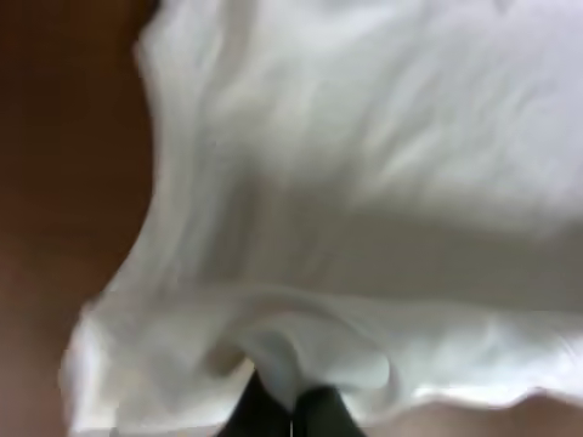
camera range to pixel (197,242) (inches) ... 8.3
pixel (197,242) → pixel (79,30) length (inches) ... 4.7
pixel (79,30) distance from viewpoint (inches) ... 7.6
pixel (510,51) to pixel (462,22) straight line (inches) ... 1.5
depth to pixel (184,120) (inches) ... 8.1
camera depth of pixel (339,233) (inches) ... 9.0
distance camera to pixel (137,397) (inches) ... 7.6
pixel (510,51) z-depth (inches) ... 9.8
